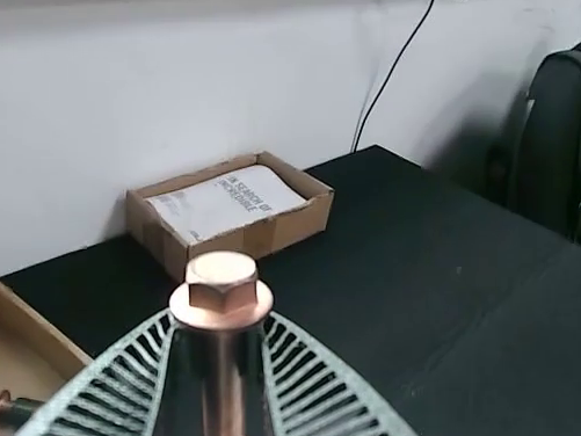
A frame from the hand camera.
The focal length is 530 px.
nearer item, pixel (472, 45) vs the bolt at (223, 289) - The bolt at (223, 289)
